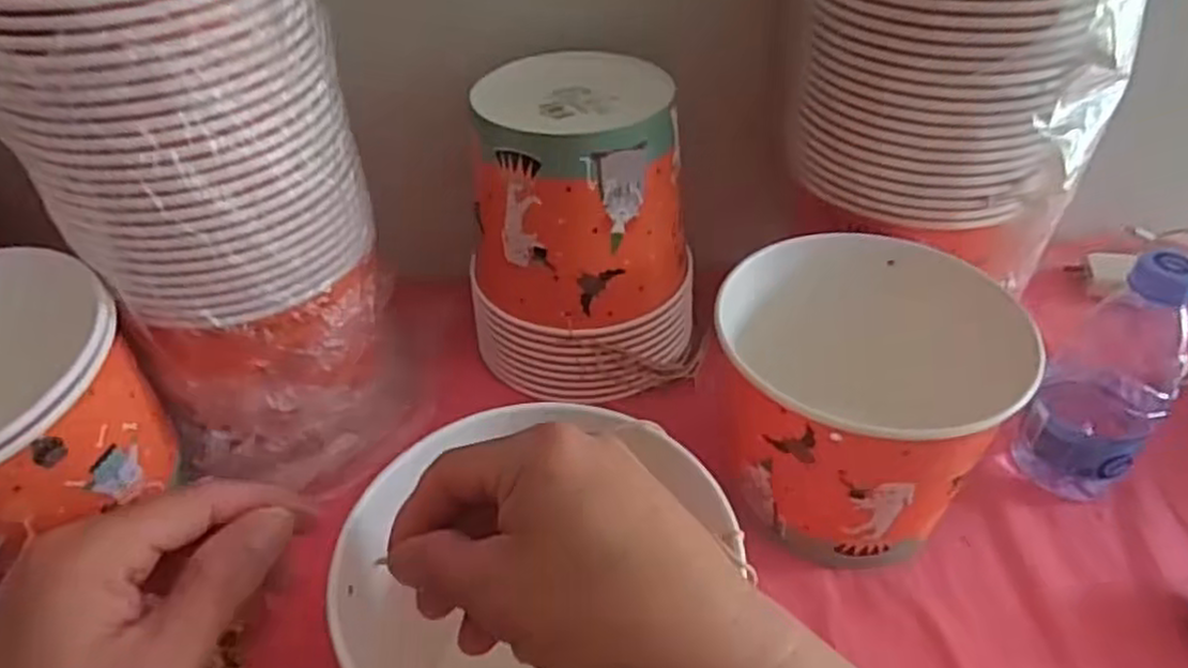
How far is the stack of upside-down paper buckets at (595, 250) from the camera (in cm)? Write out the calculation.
Edge pixels: (578, 52), (584, 402)
Physical span ≈ 24.3 cm
Span in pixels = √((584 − 578)² + (402 − 52)²) = 350 px
Focal length ≈ 790 px
Depth = focal length × physical span ÷ span in pixels = 790 × 24.3 ÷ 350 = 54.8 cm
